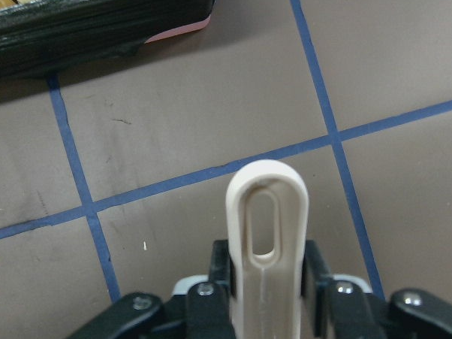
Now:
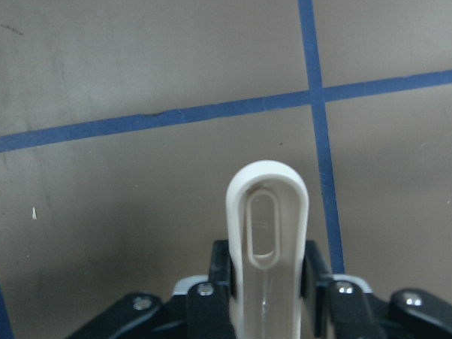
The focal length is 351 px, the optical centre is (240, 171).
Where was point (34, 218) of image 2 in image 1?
[145, 249]
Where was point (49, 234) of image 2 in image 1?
[156, 260]
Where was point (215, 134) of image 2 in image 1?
hidden
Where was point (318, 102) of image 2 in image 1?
[336, 142]
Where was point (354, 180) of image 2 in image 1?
[372, 195]
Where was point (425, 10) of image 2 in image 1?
[403, 68]
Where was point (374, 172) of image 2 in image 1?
[386, 187]
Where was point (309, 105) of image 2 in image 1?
[330, 145]
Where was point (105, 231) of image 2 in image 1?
[195, 254]
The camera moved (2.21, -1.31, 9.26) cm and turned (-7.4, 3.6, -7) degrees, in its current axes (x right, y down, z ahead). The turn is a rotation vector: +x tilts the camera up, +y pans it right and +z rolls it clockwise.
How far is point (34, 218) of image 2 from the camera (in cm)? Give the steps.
Same point in image 1: (145, 249)
Lens distortion: small
Corrected for the turn = (145, 249) rotated by (7.4, -3.6, 7) degrees = (117, 190)
Parallax in x = 117 - 34 = 83 px
Pixels from centre = 117 - 240 = -123 px
Depth = (focal length * move right - pixels from centre * move ahead) / parallax = (351 * 2.21 - (-123) * 9.26) / 83 = (775.71 - (-1138.98)) / 83 = 1914.69 / 83 = 23.1 cm
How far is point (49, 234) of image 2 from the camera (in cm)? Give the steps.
Same point in image 1: (156, 260)
Lens distortion: small
Corrected for the turn = (156, 260) rotated by (7.4, -3.6, 7) degrees = (127, 202)
Parallax in x = 127 - 49 = 78 px
Pixels from centre = 127 - 240 = -113 px
Depth = (focal length * move right - pixels from centre * move ahead) / parallax = (351 * 2.21 - (-113) * 9.26) / 78 = (775.71 - (-1046.38)) / 78 = 1822.09 / 78 = 23.4 cm
